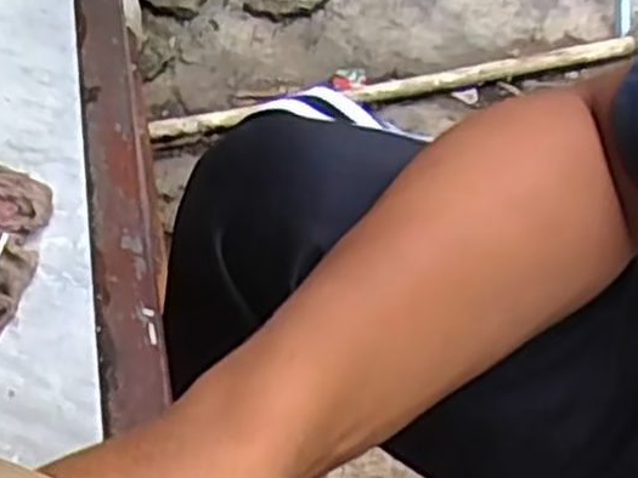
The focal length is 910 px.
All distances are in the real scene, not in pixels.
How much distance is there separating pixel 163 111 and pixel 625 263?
1102mm

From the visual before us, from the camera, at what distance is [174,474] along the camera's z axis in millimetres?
248

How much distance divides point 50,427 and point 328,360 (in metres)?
0.213

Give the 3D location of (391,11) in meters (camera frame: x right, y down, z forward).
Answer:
(0.122, -0.382, 1.532)

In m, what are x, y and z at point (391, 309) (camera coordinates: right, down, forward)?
(0.025, 0.024, 0.321)

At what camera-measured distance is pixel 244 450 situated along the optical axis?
0.260 m

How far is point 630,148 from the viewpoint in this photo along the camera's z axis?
0.366 m

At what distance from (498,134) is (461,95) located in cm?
111.3

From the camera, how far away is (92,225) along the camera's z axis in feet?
1.710

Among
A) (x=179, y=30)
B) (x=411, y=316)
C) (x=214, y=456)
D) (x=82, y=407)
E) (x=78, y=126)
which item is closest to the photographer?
(x=214, y=456)

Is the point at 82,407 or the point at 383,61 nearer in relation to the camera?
the point at 82,407

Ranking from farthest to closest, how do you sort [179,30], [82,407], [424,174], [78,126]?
[179,30]
[78,126]
[82,407]
[424,174]

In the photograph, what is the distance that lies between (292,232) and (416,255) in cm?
11.1

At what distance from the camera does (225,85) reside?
144.7 centimetres

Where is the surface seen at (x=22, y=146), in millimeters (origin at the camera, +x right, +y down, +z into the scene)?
(-184, -58, 550)

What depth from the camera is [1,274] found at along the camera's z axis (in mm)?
479

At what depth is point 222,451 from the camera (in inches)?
10.13

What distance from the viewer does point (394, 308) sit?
323 mm

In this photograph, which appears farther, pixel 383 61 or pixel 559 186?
pixel 383 61

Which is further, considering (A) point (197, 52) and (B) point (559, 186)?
(A) point (197, 52)

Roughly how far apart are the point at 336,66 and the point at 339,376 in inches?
49.21

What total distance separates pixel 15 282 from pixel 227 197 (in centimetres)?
13.2

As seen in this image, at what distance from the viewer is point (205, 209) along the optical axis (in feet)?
1.494
